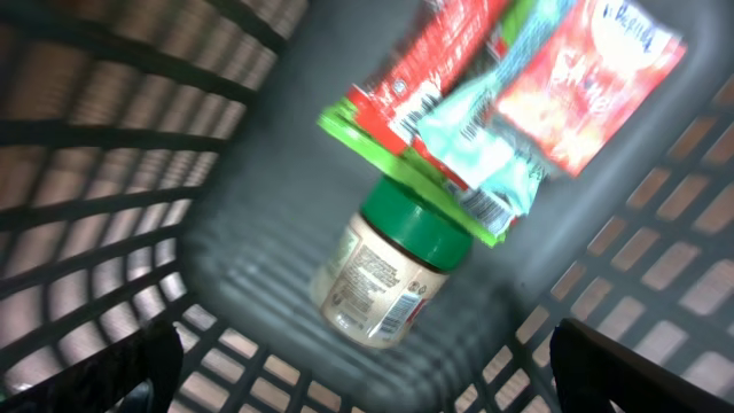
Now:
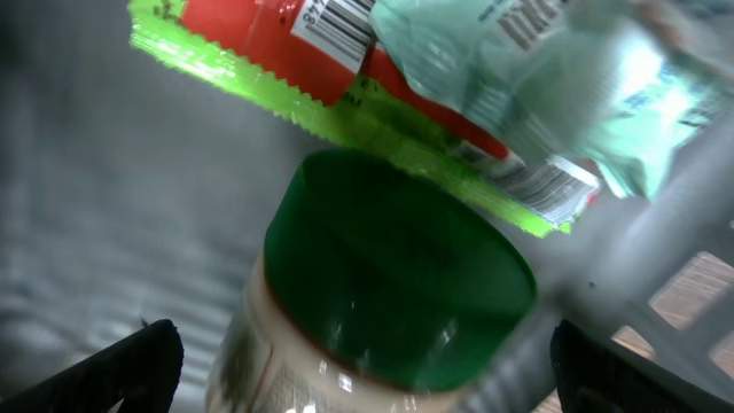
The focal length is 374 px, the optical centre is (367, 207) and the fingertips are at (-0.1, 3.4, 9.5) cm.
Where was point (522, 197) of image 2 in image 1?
[477, 214]
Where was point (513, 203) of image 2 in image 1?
[474, 220]
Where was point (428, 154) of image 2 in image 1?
[433, 187]
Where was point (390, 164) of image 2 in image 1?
[416, 191]
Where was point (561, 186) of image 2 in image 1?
[495, 209]
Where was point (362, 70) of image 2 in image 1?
[410, 144]
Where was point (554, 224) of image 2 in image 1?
[495, 234]
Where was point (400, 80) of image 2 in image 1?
[425, 149]
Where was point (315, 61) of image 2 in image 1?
[394, 138]
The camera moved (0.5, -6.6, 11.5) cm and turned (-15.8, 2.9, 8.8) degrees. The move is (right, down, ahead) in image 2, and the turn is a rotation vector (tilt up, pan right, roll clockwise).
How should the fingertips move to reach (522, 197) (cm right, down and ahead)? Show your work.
Match in image 1: (477, 214)
Lens distortion: small
Corrected for the turn = (477, 214) rotated by (15.8, -2.9, -8.8) degrees = (452, 93)
Disparity in y = 93 - 197 = -104 px
Pixels from centre = 93 - 207 = -114 px
Depth = (focal length * move down - pixels from centre * move ahead) / disparity = (374 * (-6.6) - (-114) * 11.5) / (-104) = (-2468.4 - (-1311)) / (-104) = -1157.4 / (-104) = 11.1 cm
Right of the camera = (x - centre x) * depth / focal length = (522 - 367) * 11.1 / 374 = 4.6 cm
Down from the camera = (y - centre y) * depth / focal length = (197 - 207) * 11.1 / 374 = -0.3 cm
Offset = (right, down, depth) - fingertips = (4.6, -0.3, 11.1) - (-0.1, 3.4, 9.5) = (4.7, -3.7, 1.6) cm
Between the fingers? no
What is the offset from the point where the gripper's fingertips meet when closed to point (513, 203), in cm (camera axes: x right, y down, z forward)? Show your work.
Match in image 1: (474, 220)
Lens distortion: small
Corrected for the turn = (474, 220) rotated by (15.8, -2.9, -8.8) degrees = (450, 100)
Disparity in y = 100 - 203 = -103 px
Pixels from centre = 100 - 207 = -107 px
Depth = (focal length * move down - pixels from centre * move ahead) / disparity = (374 * (-6.6) - (-107) * 11.5) / (-103) = (-2468.4 - (-1230.5)) / (-103) = -1237.9 / (-103) = 12.0 cm
Right of the camera = (x - centre x) * depth / focal length = (513 - 367) * 12.0 / 374 = 4.7 cm
Down from the camera = (y - centre y) * depth / focal length = (203 - 207) * 12.0 / 374 = -0.1 cm
Offset = (right, down, depth) - fingertips = (4.7, -0.1, 12.0) - (-0.1, 3.4, 9.5) = (4.8, -3.5, 2.5) cm
Between the fingers? no
